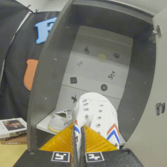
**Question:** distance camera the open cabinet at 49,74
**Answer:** About 342 millimetres

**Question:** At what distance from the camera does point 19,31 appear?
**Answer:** About 801 millimetres

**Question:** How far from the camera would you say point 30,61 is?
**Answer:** About 792 millimetres

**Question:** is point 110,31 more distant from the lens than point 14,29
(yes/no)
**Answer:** No

